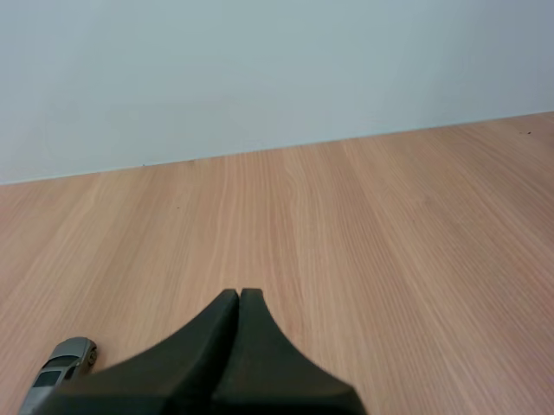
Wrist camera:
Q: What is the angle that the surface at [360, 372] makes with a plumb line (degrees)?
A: 90°
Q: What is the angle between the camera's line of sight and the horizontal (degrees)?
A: 36°
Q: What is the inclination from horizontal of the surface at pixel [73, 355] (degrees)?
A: 15°
